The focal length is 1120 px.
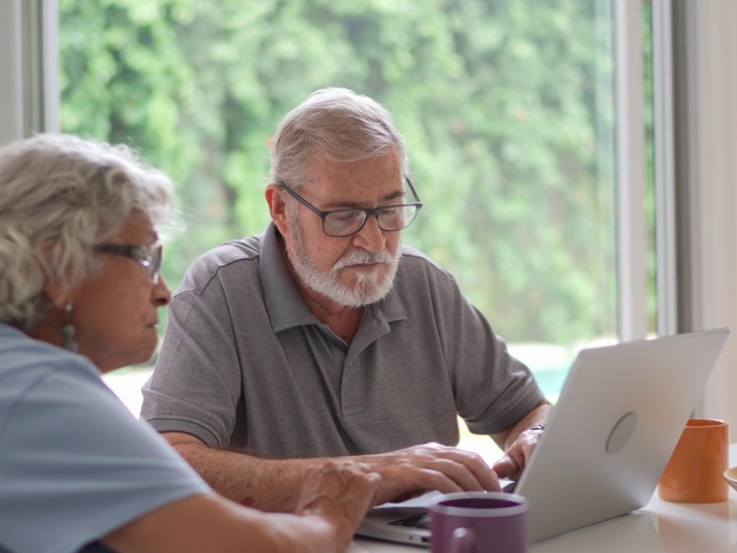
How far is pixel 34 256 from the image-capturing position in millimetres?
1047

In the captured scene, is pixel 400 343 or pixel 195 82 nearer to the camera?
pixel 400 343

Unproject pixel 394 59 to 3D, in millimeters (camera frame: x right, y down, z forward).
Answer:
(199, -1691, 8750)

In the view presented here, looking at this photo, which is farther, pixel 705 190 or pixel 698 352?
pixel 705 190

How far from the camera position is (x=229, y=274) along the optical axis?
64.5 inches

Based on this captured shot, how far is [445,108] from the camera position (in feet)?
29.1

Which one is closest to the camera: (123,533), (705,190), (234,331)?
(123,533)

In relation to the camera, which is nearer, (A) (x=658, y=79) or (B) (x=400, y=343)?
(B) (x=400, y=343)

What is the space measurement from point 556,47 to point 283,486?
26.7 ft

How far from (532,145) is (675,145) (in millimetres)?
5975

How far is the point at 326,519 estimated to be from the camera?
109cm

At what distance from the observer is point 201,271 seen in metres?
1.64

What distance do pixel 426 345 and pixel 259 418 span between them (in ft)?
0.97

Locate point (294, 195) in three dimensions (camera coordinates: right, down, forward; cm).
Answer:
(-11, -12, 164)

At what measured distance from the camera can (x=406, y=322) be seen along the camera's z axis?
173 cm

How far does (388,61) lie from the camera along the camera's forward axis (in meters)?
8.74

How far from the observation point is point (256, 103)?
27.5 ft

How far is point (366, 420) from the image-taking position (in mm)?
1637

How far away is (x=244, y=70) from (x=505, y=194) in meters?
2.25

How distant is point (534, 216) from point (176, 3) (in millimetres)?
3181

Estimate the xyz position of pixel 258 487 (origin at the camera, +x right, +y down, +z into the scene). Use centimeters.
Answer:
(-13, 25, 132)

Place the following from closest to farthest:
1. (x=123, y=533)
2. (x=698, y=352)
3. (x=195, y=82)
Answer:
(x=123, y=533), (x=698, y=352), (x=195, y=82)

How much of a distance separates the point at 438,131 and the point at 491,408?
23.7 feet
